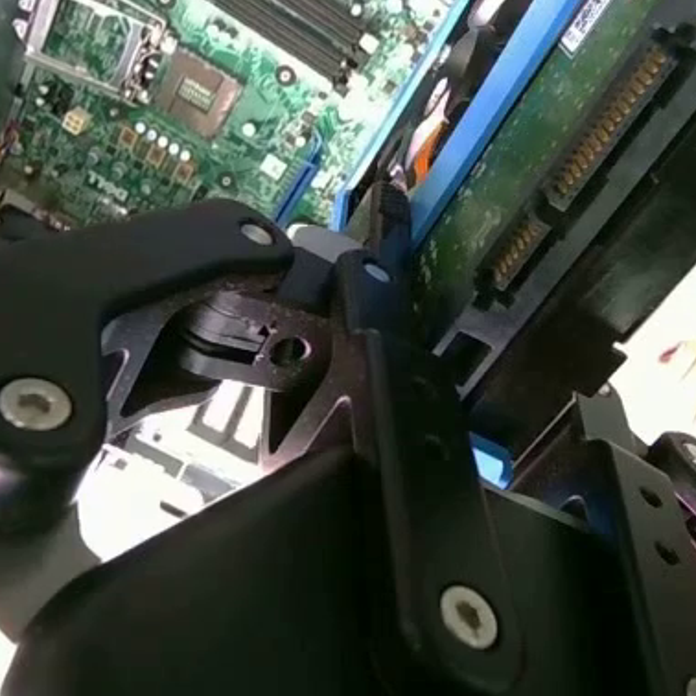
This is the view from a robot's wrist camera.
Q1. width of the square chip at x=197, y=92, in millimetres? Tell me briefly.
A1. roughly 39 millimeters

